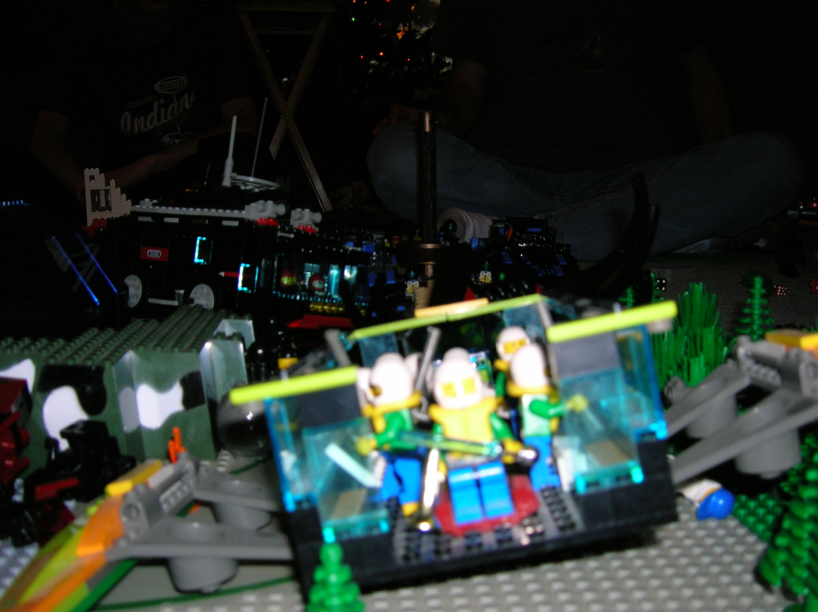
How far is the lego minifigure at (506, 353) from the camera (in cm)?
32.3
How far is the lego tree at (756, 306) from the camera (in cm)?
69.6
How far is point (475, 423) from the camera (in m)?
0.222
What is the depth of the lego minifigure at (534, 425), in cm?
26.0
